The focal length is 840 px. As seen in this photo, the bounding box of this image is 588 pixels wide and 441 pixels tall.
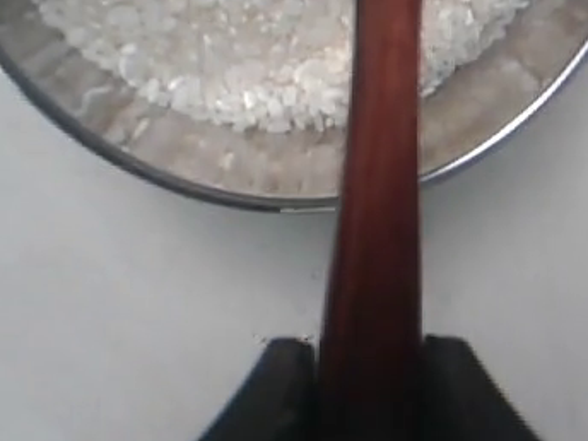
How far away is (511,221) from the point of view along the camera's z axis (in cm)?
26.9

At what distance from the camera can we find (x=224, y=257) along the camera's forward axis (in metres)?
0.253

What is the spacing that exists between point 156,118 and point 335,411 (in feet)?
0.329

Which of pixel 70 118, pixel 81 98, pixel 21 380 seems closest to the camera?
pixel 70 118

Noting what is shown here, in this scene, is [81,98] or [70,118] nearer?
[70,118]

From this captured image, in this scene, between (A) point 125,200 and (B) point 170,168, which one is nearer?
(B) point 170,168

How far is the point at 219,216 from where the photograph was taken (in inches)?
9.71

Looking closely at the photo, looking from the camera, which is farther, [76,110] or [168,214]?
[168,214]

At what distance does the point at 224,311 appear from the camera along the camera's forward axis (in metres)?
0.261

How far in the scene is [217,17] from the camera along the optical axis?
0.592ft

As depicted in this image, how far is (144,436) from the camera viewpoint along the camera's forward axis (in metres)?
0.276

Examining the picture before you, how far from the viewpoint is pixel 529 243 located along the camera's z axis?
0.274 meters

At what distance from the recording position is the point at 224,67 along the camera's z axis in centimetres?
18.5

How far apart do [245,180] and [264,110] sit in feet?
0.065

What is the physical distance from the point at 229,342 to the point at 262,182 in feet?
0.315

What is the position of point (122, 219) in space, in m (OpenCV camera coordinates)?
(-0.047, 0.000, 0.241)

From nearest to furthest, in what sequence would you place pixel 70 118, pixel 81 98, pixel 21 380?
pixel 70 118 < pixel 81 98 < pixel 21 380

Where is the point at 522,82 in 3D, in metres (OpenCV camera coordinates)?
(0.051, -0.031, 0.184)

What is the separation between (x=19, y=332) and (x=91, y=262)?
29 mm

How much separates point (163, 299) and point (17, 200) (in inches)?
1.98

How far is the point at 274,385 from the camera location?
0.101m

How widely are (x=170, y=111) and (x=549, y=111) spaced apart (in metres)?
0.125

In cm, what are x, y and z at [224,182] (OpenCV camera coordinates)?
(-1.4, -0.8, 17.6)
